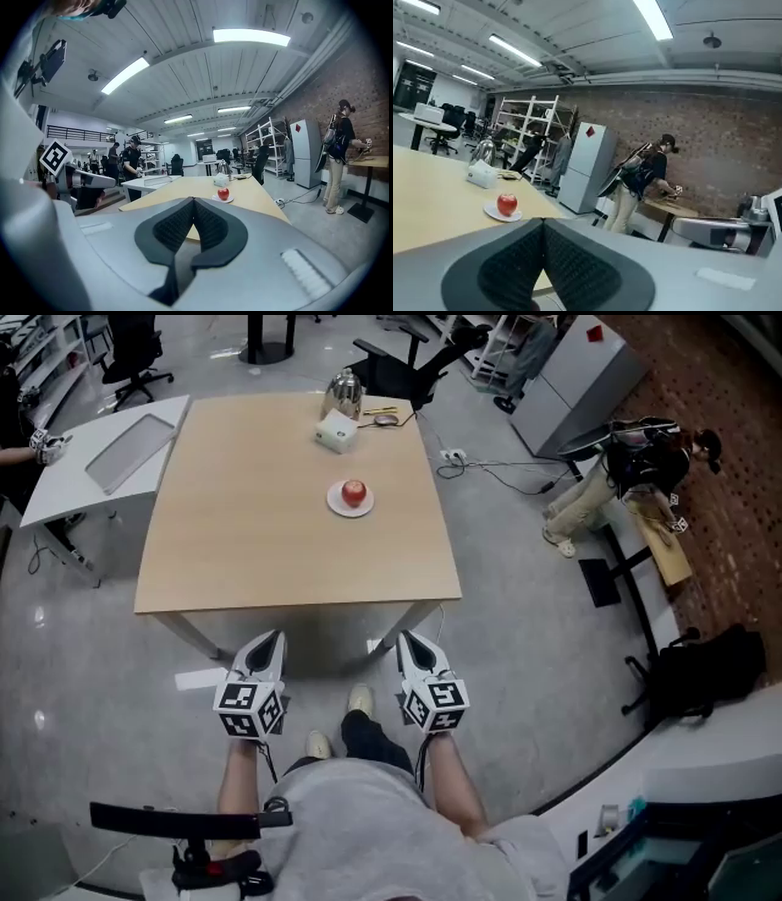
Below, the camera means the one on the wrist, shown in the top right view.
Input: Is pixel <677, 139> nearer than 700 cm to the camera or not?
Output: yes
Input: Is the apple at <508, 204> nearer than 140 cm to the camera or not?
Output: yes
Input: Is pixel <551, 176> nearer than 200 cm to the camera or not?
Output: no
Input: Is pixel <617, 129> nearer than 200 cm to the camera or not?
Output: no
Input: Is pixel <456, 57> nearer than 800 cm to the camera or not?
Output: yes
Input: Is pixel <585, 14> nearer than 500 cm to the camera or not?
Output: yes
